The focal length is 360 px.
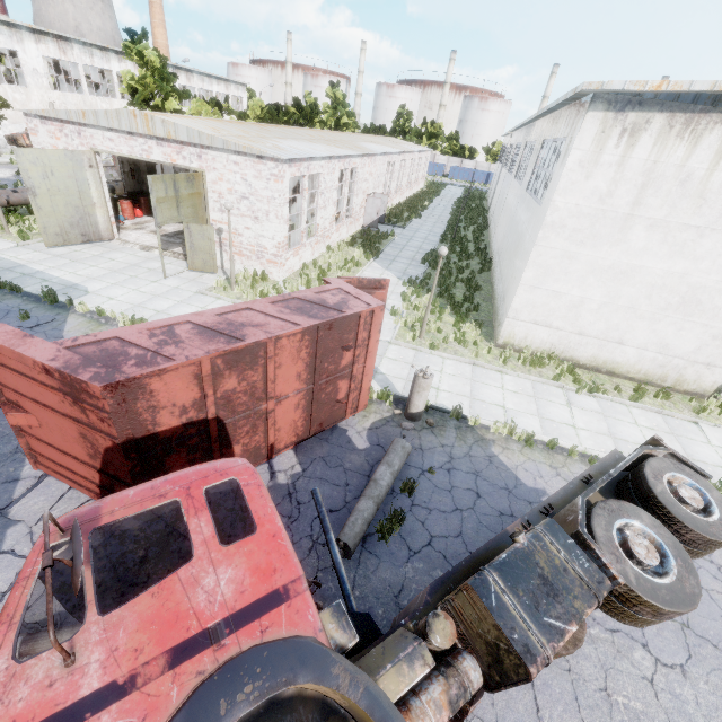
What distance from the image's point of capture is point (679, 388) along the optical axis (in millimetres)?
12773

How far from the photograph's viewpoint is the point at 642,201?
413 inches

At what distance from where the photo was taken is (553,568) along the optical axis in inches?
141

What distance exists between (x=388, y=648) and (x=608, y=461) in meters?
4.89

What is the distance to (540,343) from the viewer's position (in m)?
13.4

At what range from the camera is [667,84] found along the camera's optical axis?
8781 mm

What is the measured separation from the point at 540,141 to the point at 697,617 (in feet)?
58.6

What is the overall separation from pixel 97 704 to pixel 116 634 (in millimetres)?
370

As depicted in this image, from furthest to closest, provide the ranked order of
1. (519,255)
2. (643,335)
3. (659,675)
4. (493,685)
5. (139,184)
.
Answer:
(139,184)
(519,255)
(643,335)
(659,675)
(493,685)

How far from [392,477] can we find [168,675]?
548 cm

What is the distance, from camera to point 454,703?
3.09 m

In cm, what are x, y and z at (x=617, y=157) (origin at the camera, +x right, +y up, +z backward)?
(723, 574, -1017)

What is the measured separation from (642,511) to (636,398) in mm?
8956

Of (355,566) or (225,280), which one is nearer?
(355,566)

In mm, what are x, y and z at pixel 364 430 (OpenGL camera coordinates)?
(100, -1763, -9172)

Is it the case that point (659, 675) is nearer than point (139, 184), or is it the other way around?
point (659, 675)

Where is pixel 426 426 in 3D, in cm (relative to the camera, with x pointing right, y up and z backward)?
(175, -175, -959)

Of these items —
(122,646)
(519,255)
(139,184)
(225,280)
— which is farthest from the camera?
(139,184)

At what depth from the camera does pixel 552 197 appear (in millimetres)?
11125

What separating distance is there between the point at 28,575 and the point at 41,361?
3307 millimetres

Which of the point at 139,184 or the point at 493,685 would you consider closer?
the point at 493,685

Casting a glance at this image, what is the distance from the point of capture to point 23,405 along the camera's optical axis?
5918 millimetres

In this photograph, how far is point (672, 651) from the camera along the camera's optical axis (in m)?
5.84
